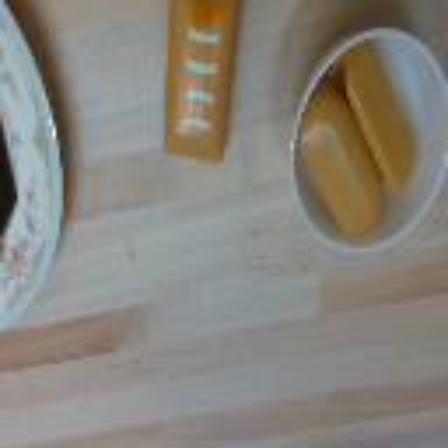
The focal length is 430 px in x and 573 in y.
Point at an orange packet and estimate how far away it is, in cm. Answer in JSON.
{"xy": [201, 78], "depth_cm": 29.9}
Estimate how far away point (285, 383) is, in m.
0.403
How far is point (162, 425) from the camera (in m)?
0.421
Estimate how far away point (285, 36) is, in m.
0.310
